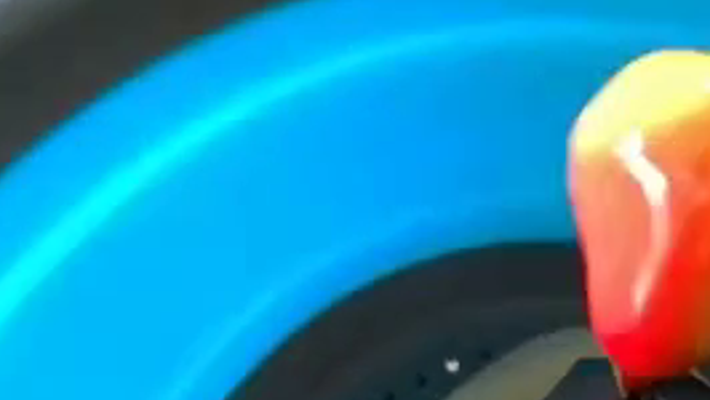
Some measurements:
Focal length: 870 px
### Give me the depth of the surface at 49,353. Measure in centimetres.
~12.1 cm.

### Find the distance between the surface at 463,137 and the camera. Measure in centimetres.
~13.8 cm.

### Please estimate how far the surface at 463,137 lies from the surface at 49,353. Measure in centimetres.
~6.6 cm.

### Find the depth of the surface at 236,78. Measure in centimetres.
~12.5 cm.

### Taking depth into account, what's the distance between the surface at 236,78 and the surface at 345,244? Measure in centimetres.
~3.3 cm.

